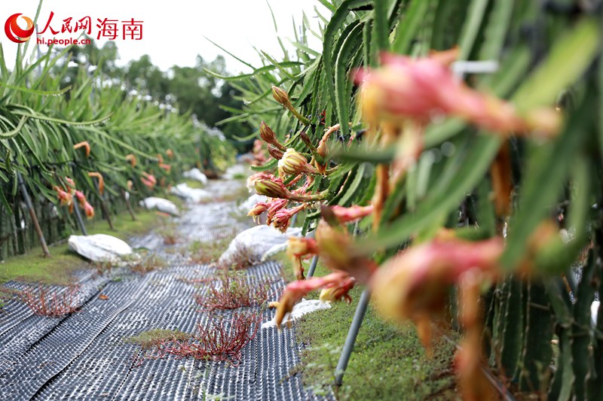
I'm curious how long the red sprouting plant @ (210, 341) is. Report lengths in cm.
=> In real life, the red sprouting plant @ (210, 341) is about 48.9 cm long.
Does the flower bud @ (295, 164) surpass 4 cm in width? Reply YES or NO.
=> YES.
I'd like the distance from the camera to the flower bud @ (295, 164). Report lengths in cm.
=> The flower bud @ (295, 164) lies at roughly 207.7 cm from the camera.
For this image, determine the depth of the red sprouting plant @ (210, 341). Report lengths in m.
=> The range from the camera to the red sprouting plant @ (210, 341) is 2.996 m.
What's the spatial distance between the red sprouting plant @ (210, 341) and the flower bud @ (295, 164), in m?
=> Measured point to point, the red sprouting plant @ (210, 341) and the flower bud @ (295, 164) are 1.148 m apart.
